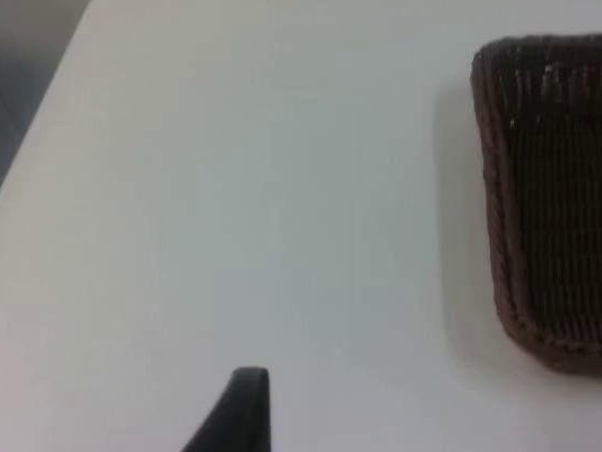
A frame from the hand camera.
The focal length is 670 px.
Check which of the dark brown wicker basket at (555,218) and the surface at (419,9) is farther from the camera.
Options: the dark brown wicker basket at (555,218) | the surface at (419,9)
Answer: the surface at (419,9)
